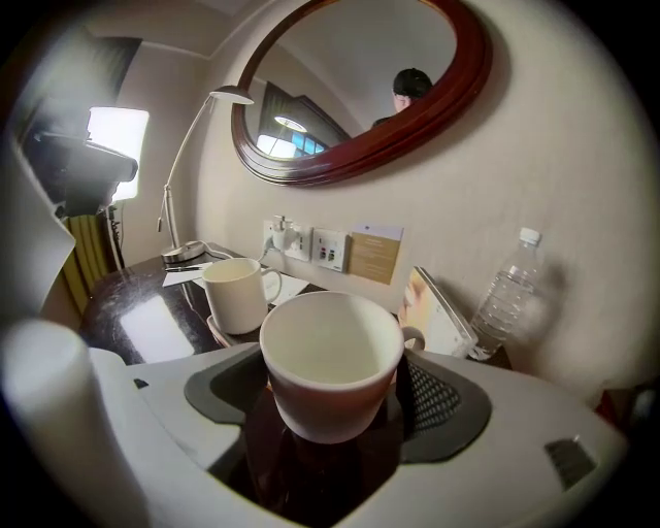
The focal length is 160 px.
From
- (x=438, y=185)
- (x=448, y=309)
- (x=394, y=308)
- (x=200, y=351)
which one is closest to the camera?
(x=448, y=309)

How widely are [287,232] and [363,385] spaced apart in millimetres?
328

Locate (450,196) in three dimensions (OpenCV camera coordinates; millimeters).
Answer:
(197, -118, 211)

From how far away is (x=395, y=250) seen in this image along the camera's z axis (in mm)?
285

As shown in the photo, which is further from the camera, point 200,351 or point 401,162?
point 401,162

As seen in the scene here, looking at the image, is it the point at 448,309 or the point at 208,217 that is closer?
the point at 448,309

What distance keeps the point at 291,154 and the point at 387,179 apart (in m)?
0.24

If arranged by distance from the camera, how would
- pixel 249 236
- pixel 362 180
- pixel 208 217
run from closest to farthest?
1. pixel 362 180
2. pixel 249 236
3. pixel 208 217

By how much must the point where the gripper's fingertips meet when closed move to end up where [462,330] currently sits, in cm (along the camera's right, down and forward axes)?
(12.6, 0.5, 0.5)

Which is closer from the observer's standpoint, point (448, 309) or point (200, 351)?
point (448, 309)

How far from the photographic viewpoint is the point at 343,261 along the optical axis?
34.3cm

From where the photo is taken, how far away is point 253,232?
48.8 cm

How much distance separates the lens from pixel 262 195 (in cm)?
42.7

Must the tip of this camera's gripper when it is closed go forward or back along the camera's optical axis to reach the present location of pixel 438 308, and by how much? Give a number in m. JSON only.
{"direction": "forward", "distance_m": 0.048}

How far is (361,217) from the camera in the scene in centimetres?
30.1

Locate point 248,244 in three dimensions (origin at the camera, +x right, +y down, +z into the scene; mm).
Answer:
(-304, -78, 518)

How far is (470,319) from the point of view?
234mm

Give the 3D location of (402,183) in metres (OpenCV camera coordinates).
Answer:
(0.126, -0.150, 0.245)

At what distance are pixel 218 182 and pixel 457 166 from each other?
33.00 inches

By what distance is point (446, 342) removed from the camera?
0.13 metres

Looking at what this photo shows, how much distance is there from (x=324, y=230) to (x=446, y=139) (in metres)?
0.30

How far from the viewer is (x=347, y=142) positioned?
9.84 inches

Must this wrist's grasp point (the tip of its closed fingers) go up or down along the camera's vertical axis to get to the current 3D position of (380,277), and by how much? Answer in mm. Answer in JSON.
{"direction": "up", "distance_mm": 29}

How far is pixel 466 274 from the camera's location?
227 millimetres

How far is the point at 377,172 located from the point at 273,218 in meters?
0.30

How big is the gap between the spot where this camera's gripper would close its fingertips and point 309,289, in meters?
0.27

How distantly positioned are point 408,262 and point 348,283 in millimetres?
142
